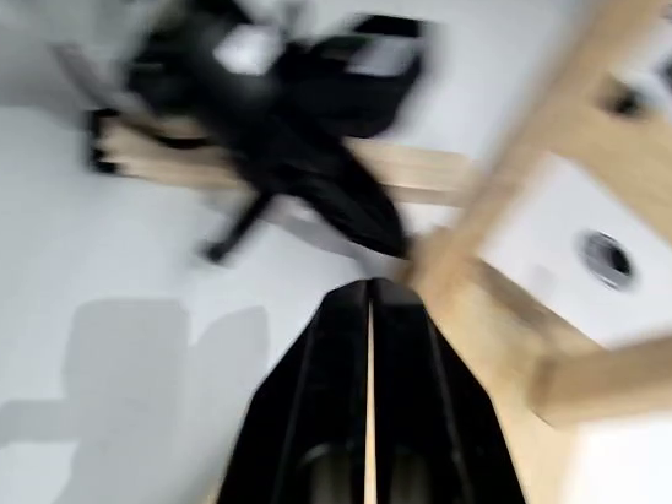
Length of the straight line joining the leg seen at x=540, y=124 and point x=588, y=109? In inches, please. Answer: 0.6 inches
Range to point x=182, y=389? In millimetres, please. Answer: 167 millimetres
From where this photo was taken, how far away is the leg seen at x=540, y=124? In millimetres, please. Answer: 129 millimetres
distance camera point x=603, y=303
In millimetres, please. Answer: 271 millimetres
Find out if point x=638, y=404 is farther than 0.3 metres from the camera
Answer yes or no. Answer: No
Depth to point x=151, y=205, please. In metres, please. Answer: 0.213 metres
